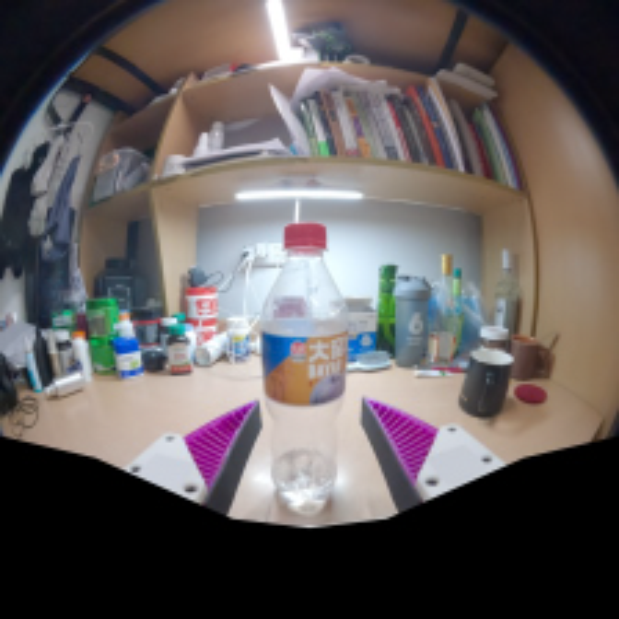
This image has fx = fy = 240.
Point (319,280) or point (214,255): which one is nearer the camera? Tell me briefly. Point (319,280) is nearer the lens.
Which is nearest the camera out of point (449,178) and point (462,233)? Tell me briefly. point (449,178)
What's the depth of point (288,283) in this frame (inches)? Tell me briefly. Somewhere near 6.5 inches.
